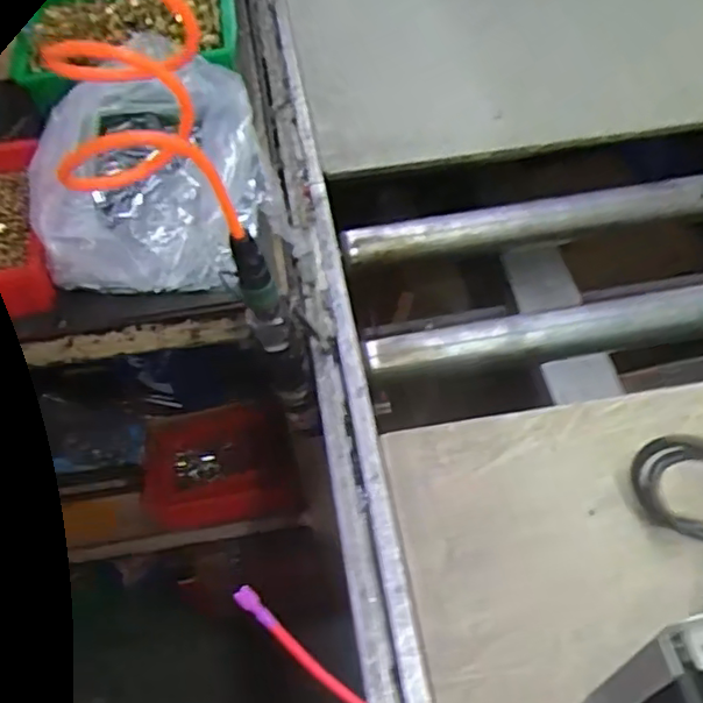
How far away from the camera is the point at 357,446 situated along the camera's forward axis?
58.1cm

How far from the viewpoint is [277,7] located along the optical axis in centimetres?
96.9

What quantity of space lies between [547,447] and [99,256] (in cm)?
41.6

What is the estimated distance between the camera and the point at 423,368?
66.1 cm

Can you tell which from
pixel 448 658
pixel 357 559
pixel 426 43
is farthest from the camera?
pixel 426 43

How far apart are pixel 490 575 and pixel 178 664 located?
2.851 ft

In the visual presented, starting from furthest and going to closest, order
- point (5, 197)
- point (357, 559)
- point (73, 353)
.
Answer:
point (5, 197) > point (73, 353) > point (357, 559)

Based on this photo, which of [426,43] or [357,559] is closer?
[357,559]

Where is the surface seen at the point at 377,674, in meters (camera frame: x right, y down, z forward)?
(0.017, 0.210, 0.469)

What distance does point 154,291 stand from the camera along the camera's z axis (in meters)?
0.655

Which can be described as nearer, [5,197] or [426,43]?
[5,197]

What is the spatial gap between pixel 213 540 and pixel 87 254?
1.610 feet

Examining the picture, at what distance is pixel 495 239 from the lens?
759 mm

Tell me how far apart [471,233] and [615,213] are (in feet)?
0.518

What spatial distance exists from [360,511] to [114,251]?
0.311 m

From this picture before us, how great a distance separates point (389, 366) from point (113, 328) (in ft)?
0.821

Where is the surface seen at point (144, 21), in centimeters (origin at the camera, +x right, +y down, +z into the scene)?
(-23.3, -37.2, 81.2)

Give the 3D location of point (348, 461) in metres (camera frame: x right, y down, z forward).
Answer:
(-0.002, 0.087, 0.568)

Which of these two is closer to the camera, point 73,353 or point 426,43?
point 73,353

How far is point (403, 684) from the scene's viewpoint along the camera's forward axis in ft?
1.545

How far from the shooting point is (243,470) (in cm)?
94.1

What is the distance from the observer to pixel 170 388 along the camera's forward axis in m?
0.988

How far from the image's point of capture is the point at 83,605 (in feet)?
4.119
